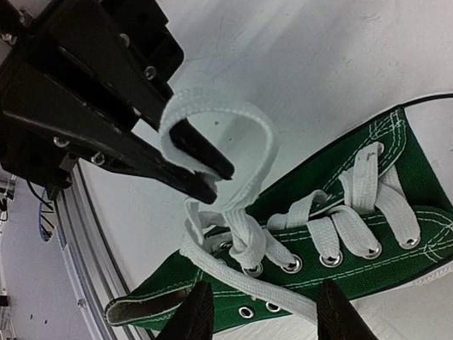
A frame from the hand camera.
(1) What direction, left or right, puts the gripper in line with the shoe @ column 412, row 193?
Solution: Right
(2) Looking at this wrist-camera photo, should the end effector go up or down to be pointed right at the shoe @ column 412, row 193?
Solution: Up
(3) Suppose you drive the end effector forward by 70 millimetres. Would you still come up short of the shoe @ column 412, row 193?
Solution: No
